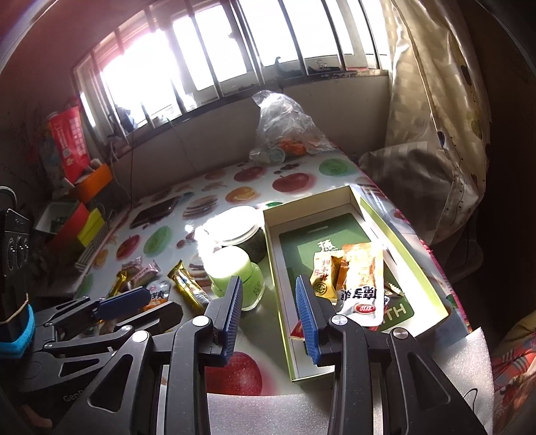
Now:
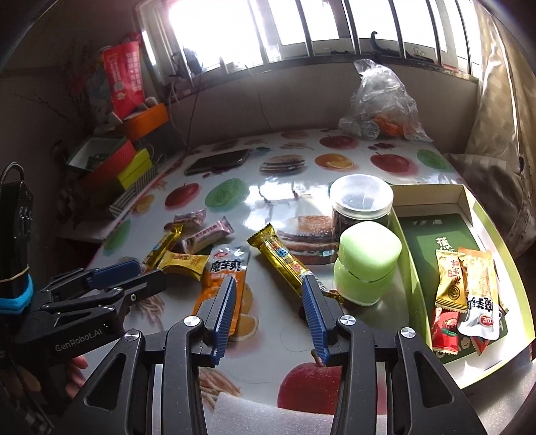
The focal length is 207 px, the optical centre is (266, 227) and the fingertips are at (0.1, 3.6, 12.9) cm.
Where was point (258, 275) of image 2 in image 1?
[176, 299]
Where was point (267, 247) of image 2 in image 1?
[176, 278]
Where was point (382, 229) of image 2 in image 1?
[236, 250]
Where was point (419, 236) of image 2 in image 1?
[301, 244]
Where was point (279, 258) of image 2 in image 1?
[182, 285]
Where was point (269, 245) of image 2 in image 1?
[177, 276]
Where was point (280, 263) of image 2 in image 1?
[183, 288]
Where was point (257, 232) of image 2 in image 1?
[173, 268]
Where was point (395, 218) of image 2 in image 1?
[265, 236]
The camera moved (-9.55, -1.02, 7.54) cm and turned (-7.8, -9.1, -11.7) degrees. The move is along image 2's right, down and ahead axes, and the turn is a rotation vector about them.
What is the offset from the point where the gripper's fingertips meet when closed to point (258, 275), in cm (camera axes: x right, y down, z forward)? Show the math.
In image 1: (176, 299)
Lens distortion: too large to triangulate
Depth ≈ 22.6 cm
Right of the camera = (x − centre x) × depth ÷ focal length = (258 − 266) × 22.6 ÷ 207 = -0.9 cm
Down from the camera = (y − centre y) × depth ÷ focal length = (275 − 227) × 22.6 ÷ 207 = 5.2 cm
Offset = (right, down, depth) − fingertips = (-0.9, 5.2, 22.6) − (0.1, 3.6, 12.9) = (-1.0, 1.6, 9.7) cm
If I closed now, would that point be between the fingertips? no
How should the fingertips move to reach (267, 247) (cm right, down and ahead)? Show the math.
In image 1: (176, 278)
Lens distortion: too large to triangulate
Depth ≈ 22.5 cm
Right of the camera = (x − centre x) × depth ÷ focal length = (267 − 266) × 22.5 ÷ 207 = 0.1 cm
Down from the camera = (y − centre y) × depth ÷ focal length = (247 − 227) × 22.5 ÷ 207 = 2.2 cm
Offset = (right, down, depth) − fingertips = (0.1, 2.2, 22.5) − (0.1, 3.6, 12.9) = (0.0, -1.4, 9.6) cm
If I closed now, would that point be between the fingertips? no
